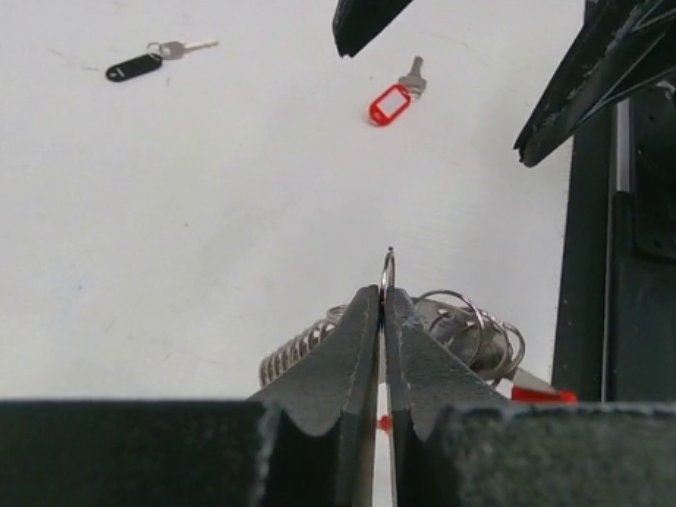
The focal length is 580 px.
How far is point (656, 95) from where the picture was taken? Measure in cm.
48.1 cm
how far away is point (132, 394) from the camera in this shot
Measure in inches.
13.2 in
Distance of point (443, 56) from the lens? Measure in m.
0.525 m
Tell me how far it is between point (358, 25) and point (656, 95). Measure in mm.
424 mm
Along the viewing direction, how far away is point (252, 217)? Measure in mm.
412 mm
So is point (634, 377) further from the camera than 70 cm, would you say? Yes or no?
no
